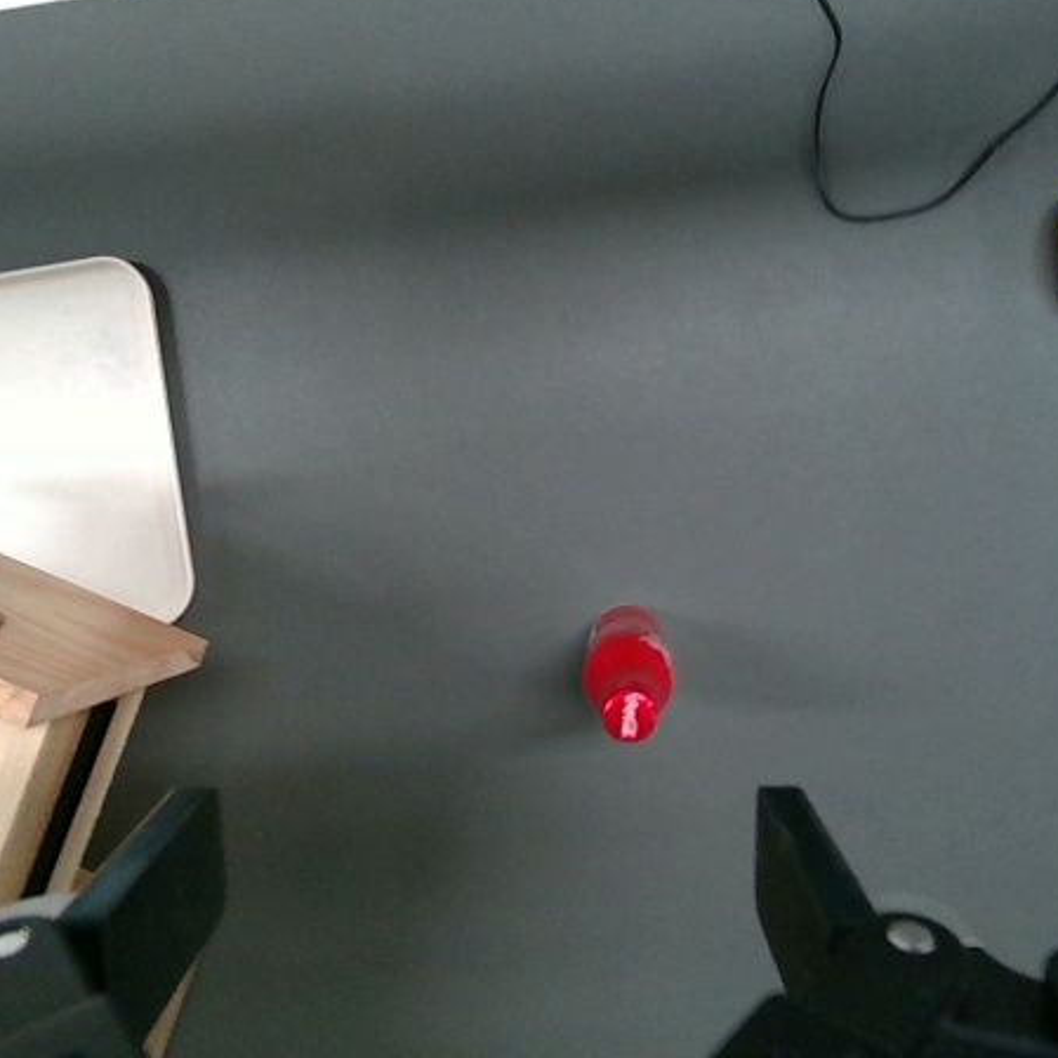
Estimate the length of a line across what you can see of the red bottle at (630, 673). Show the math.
Real size ≈ 4.8 cm
Edges: (585, 673), (672, 673)
Size in pixels = 672 − 585 = 87 px
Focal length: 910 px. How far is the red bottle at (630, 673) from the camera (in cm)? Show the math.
Depth = focal length × real size ÷ size in pixels = 910 × 4.8 ÷ 87 = 50.2 cm
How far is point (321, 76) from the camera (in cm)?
63.0
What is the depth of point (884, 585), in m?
0.614
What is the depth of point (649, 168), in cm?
61.5
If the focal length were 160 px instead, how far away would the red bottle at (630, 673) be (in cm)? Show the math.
Depth = focal length × real size ÷ size in pixels = 160 × 4.8 ÷ 87 = 8.8 cm
